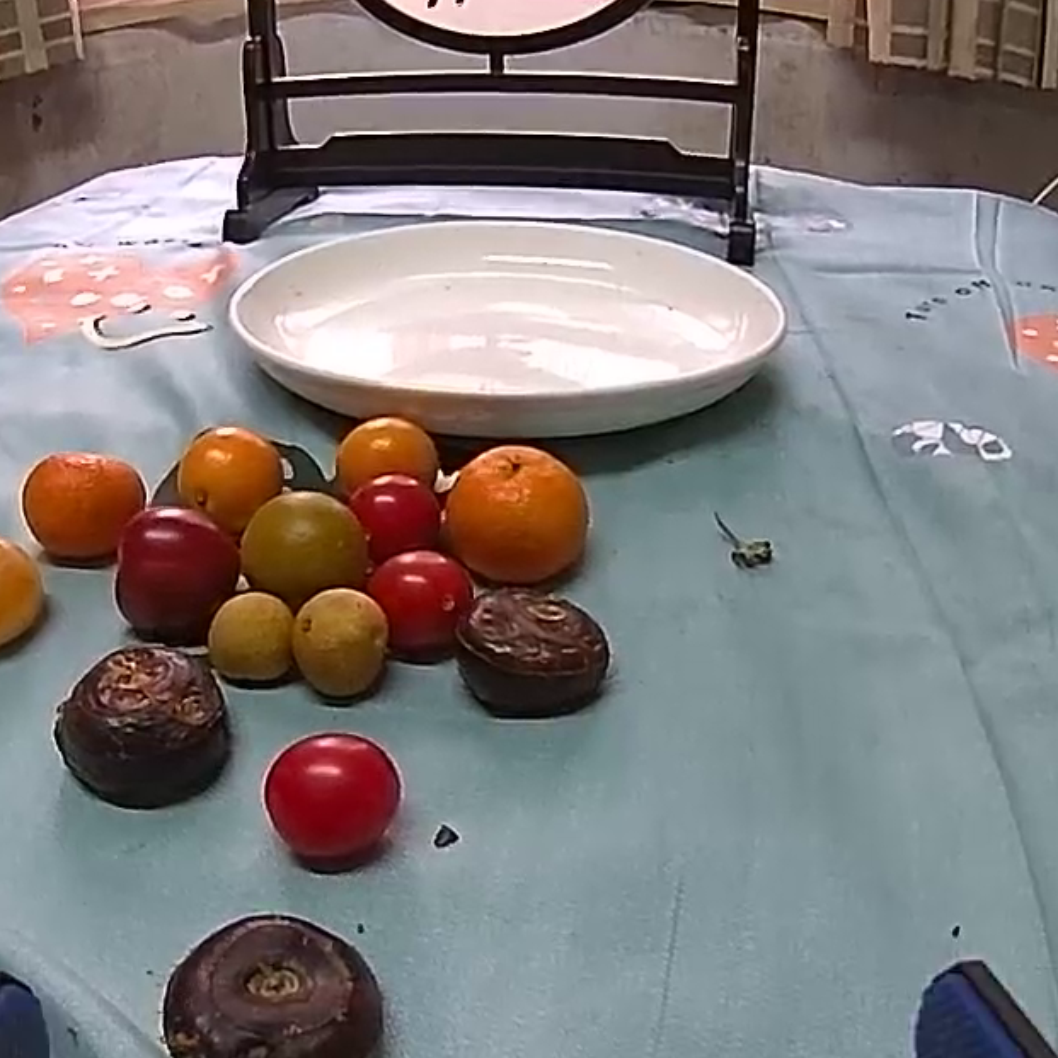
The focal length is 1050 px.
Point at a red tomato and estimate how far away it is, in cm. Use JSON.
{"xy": [333, 791], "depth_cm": 23.3}
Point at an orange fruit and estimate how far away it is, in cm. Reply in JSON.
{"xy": [513, 515], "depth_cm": 31.7}
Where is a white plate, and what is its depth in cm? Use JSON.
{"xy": [494, 331], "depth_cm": 49.6}
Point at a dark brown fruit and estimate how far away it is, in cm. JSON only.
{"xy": [276, 1014], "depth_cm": 18.7}
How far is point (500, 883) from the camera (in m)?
0.23
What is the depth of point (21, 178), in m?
1.35
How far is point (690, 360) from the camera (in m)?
0.46
